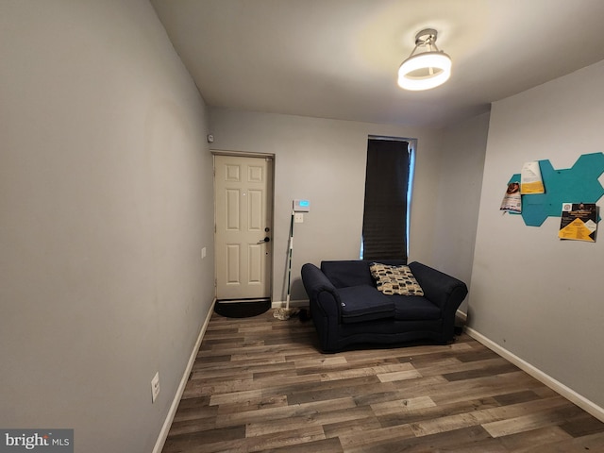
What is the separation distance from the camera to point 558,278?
6.12ft

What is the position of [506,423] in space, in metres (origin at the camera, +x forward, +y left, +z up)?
(1.58, -1.43, -1.37)

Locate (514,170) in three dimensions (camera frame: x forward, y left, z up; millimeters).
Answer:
(2182, -2059, 543)

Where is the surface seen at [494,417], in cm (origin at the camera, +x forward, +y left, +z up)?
(161, -138, -137)

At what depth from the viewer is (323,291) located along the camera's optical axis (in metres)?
2.15

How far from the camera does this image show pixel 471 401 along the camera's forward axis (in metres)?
1.74

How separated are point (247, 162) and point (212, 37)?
159 centimetres

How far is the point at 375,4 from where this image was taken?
1213 millimetres

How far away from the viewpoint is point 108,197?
0.90m

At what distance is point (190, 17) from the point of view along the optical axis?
135cm

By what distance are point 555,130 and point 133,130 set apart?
10.0 feet

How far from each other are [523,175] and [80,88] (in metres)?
3.12

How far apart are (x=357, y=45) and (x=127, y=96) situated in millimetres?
1433

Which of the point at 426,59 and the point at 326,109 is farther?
the point at 326,109

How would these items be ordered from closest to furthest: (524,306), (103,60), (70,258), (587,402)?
(70,258) → (103,60) → (587,402) → (524,306)

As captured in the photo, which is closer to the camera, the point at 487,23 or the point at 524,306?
the point at 487,23

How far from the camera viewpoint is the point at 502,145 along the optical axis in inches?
90.0

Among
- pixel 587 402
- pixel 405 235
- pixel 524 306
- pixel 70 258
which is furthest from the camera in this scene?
pixel 405 235

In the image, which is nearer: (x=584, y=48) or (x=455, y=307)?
(x=584, y=48)

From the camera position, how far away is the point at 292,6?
4.09 ft

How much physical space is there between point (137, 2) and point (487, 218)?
3.26 m

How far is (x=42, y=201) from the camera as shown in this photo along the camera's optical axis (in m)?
0.63

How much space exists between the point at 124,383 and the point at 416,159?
3.80 metres
